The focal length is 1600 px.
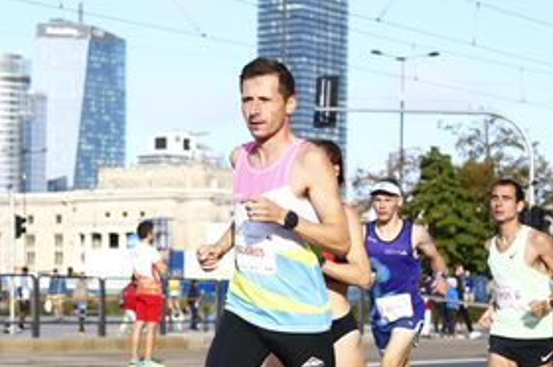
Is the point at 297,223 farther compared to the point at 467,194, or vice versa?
the point at 467,194

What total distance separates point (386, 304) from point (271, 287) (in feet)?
15.6

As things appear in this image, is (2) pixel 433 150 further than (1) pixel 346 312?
Yes

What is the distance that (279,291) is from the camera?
6226mm

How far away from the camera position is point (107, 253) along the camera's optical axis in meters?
63.6

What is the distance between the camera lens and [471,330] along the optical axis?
40407 millimetres

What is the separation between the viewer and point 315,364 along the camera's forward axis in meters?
6.24

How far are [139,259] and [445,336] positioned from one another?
18.7m

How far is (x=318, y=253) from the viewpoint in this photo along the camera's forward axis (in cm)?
637

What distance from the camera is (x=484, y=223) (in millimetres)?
72922

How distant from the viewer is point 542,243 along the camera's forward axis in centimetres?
1023

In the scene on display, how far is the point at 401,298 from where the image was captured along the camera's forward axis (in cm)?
1092

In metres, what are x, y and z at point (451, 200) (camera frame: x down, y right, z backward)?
(0.76, 7.69, -71.24)

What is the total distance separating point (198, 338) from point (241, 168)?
978 inches

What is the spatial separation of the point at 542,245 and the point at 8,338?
1726 cm

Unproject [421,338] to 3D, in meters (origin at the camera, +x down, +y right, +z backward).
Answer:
(3.50, 3.27, -36.24)

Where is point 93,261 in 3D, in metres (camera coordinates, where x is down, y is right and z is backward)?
(3.07, -7.19, -62.66)

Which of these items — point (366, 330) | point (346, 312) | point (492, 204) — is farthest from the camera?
point (366, 330)

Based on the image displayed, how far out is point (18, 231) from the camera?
5045 cm

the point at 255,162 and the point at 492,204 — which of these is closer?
the point at 255,162

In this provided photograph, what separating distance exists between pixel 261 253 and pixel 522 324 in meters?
4.21

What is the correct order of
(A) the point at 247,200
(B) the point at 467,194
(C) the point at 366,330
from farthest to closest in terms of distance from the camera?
(B) the point at 467,194 > (C) the point at 366,330 > (A) the point at 247,200

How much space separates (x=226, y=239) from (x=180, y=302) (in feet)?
85.8
